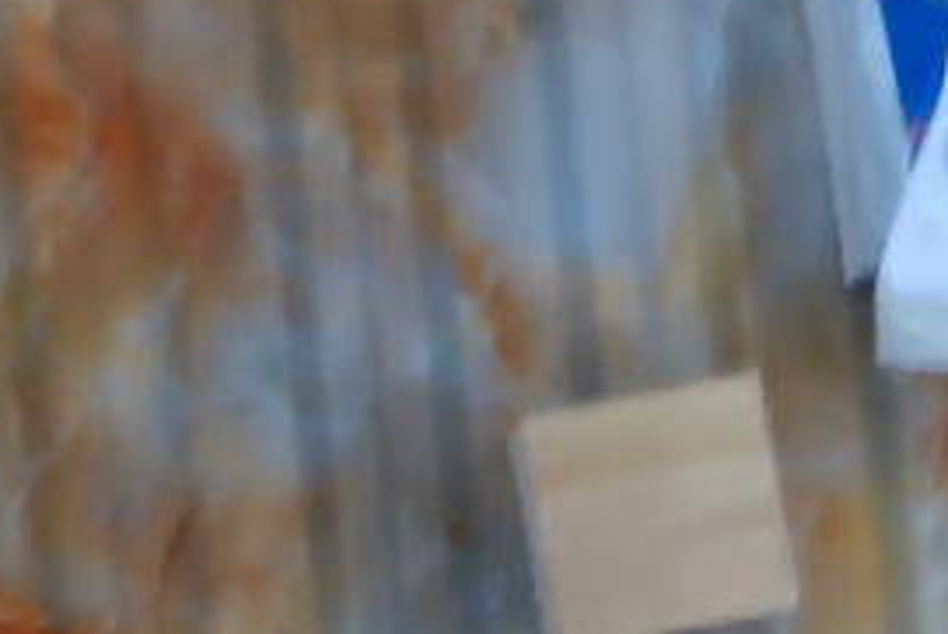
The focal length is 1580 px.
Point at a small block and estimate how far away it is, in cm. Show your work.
Pixel: (645, 467)
Opposite edges: (534, 536), (779, 490)
Size in the image = sqrt((779 - 534)^2 + (536 - 490)^2) = 249 px
Physical size: about 6.1 cm
Distance from the camera = focal length * physical size / size in the image = 1580 * 6.1 / 249 = 38.7 cm
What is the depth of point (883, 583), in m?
0.45
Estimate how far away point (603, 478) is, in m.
0.40
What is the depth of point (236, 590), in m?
0.46
